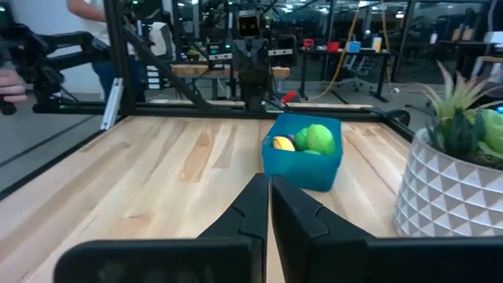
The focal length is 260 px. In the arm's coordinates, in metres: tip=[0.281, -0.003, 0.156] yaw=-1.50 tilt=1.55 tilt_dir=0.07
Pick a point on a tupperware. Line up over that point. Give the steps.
Tupperware: at (302, 162)
Going straight down, the gripper lands: below the picture
Error right in the picture: about 0.070 m
Error up in the picture: about 0.246 m
Picture right, in the arm's axes = (cos(yaw), sin(yaw)) = (cos(-1.50), sin(-1.50)) = (0.071, -0.997)
Picture up, in the arm's axes = (-sin(yaw), cos(yaw)) = (0.997, 0.071)
Move = error right * picture right + error up * picture up = 0.070 * (0.071, -0.997) + 0.246 * (0.997, 0.071) = (0.250, -0.052) m
New position = tip + move = (0.281, -0.003) + (0.250, -0.052) = (0.531, -0.055) m
Distance to move = sqrt(0.250^2 + (-0.052)^2) = 0.255 m
Lined up already (within 0.02 m)? 0.255 >= 0.02, so no
